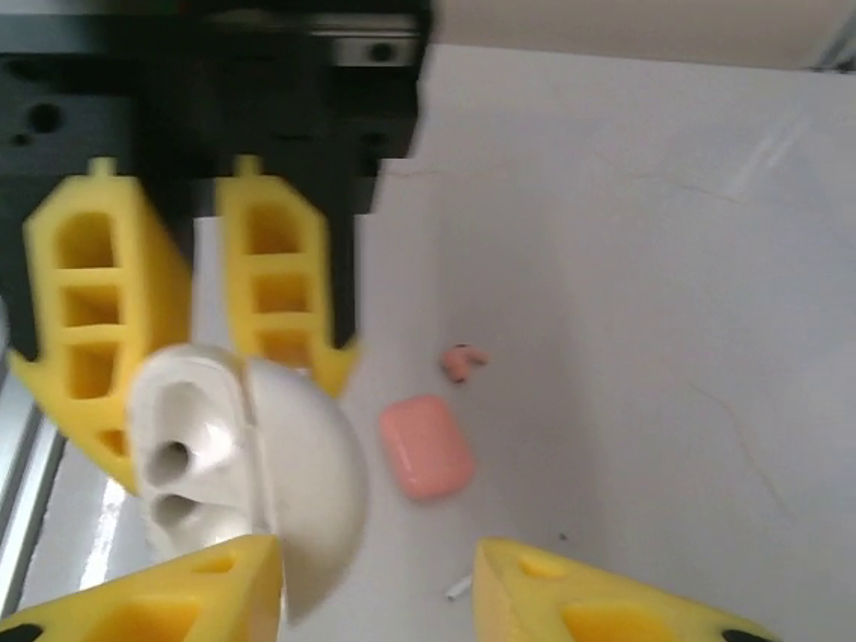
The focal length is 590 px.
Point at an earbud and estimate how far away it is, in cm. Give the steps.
Pixel: (459, 360)
Endpoints: (445, 374), (476, 347)
Apparent size = √((476 − 445)² + (374 − 347)²) = 41 px
True size ≈ 2.8 cm
Distance = focal length × true size / apparent size = 590 × 2.8 / 41 = 40.3 cm
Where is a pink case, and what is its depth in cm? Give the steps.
Pixel: (428, 447)
Endpoints: (410, 397), (443, 496)
Apparent size = √((443 − 410)² + (496 − 397)²) = 104 px
True size ≈ 5.9 cm
Distance = focal length × true size / apparent size = 590 × 5.9 / 104 = 33.5 cm
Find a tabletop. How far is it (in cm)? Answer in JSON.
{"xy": [675, 262], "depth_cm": 45.0}
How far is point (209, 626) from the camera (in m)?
0.06
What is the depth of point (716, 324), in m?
0.42
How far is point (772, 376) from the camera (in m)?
0.40
